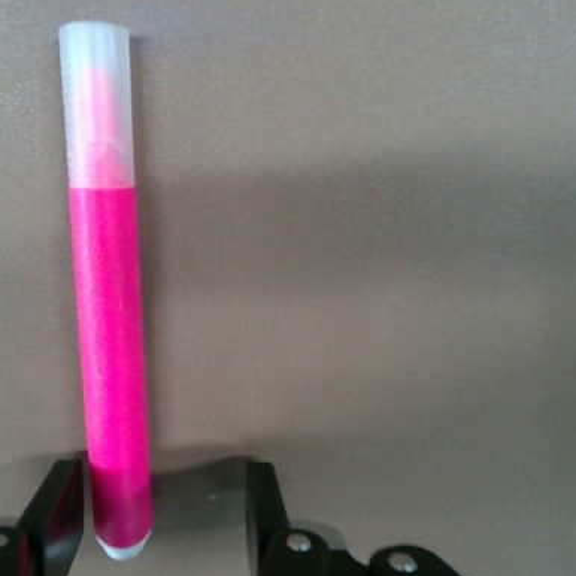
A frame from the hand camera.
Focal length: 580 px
real length of the magenta pen?
1: 18.7 cm
2: 26.6 cm
3: 13.1 cm
4: 9.2 cm
Answer: 3: 13.1 cm
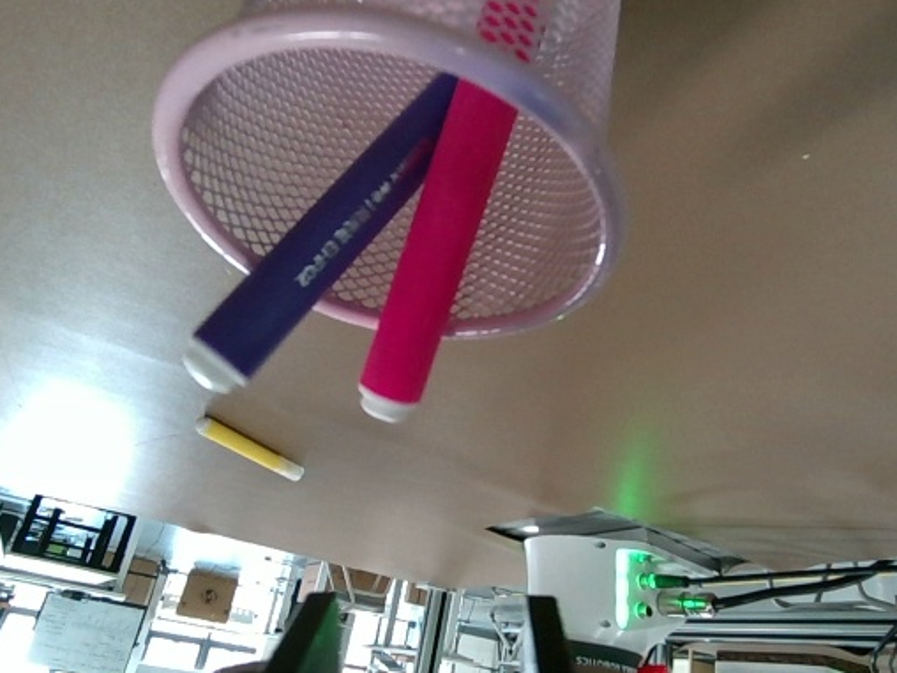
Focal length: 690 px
real length of the dark purple pen located at (322, 237)?
1: 37.7 cm
2: 22.1 cm
3: 12.9 cm
4: 7.6 cm
Answer: 4: 7.6 cm
